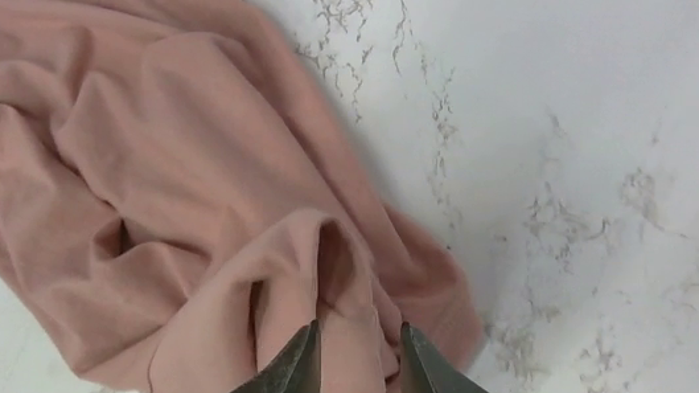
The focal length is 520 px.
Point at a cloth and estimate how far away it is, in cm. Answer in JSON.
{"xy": [155, 175], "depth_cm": 27.5}
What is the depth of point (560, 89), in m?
0.263
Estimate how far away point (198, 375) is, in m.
0.231
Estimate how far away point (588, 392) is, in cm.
27.4
